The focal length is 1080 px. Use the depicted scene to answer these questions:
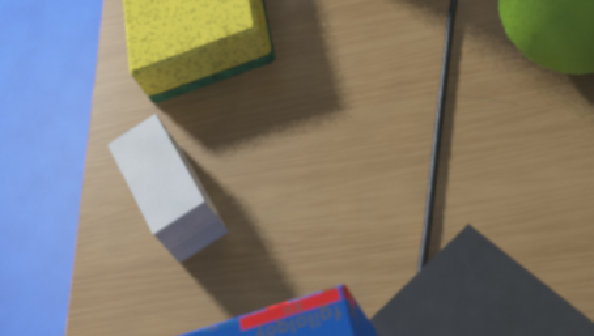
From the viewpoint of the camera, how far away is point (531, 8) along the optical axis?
0.422m

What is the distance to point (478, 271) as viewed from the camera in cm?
34.2

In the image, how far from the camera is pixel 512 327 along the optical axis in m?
0.330

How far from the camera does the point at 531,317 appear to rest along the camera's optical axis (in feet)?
1.081

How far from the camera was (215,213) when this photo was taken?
0.462m

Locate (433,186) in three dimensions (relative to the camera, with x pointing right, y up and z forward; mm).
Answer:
(55, -7, 448)

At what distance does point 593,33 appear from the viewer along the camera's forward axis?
0.417 meters

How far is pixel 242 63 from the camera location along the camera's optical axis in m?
0.512

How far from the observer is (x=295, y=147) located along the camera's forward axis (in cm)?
48.4

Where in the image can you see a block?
(166, 188)
